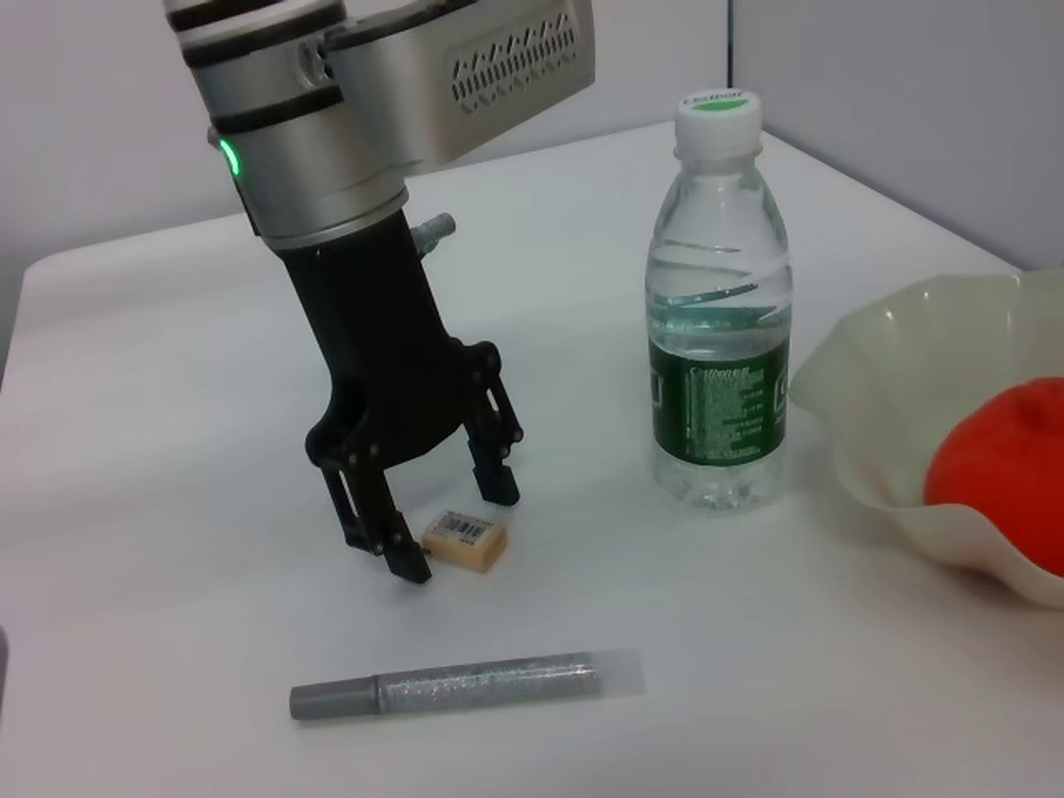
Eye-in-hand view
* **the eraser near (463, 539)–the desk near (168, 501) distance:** 0.163 meters.
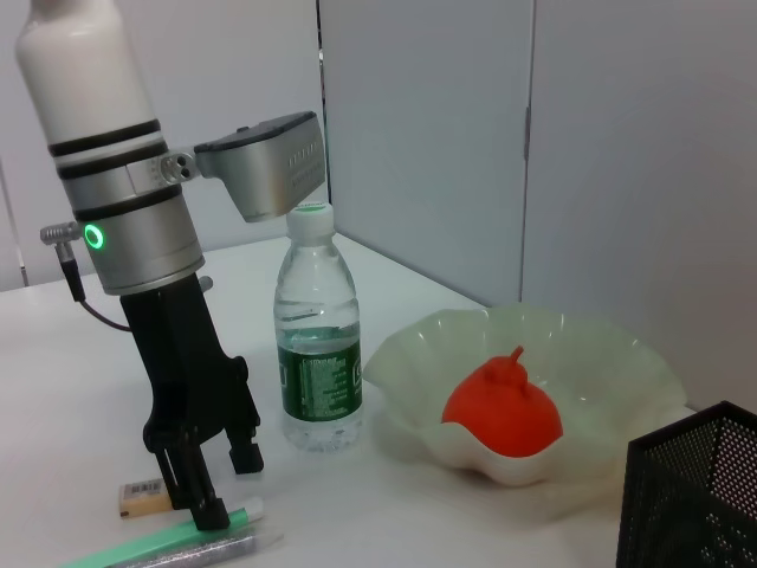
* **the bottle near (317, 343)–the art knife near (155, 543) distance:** 0.156 meters.
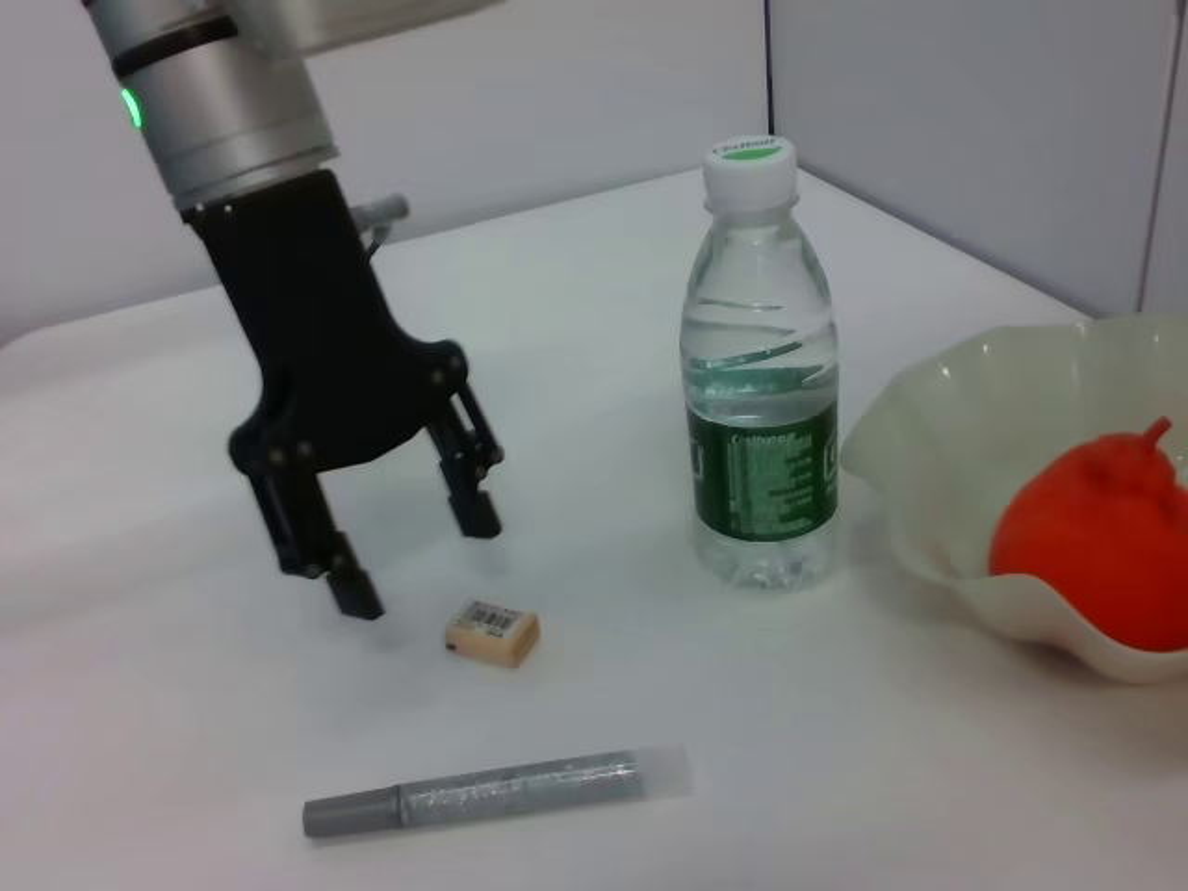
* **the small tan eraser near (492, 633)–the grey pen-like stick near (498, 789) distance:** 0.075 meters.
